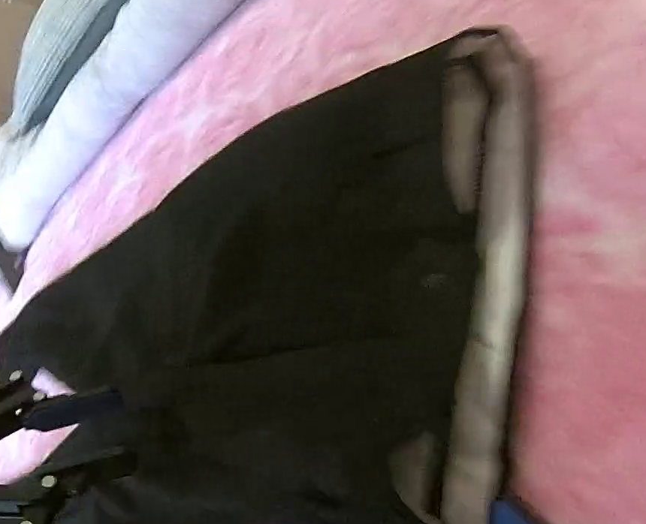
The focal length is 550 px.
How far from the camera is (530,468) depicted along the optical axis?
0.182 meters

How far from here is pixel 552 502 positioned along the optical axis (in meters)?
0.177

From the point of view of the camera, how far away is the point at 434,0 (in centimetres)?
36.8

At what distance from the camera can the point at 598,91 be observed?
0.790 feet

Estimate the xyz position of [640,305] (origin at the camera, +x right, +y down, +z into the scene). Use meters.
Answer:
(0.118, 0.012, 0.187)

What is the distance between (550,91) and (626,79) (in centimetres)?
4.0

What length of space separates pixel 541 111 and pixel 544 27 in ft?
0.221

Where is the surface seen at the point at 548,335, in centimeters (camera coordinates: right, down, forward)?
(8.7, 2.6, 20.3)

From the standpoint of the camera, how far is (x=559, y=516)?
173 millimetres

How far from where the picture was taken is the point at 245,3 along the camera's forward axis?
611mm

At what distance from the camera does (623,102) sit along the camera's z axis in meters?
0.229

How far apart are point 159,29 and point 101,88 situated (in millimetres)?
146

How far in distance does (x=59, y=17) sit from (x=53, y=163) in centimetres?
24.1

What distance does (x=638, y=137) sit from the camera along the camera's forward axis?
21.6 cm

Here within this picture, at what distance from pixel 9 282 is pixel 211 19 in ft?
2.304

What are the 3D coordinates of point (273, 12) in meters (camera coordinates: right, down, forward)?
(-0.056, -0.267, 0.555)

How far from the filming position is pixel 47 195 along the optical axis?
906 mm
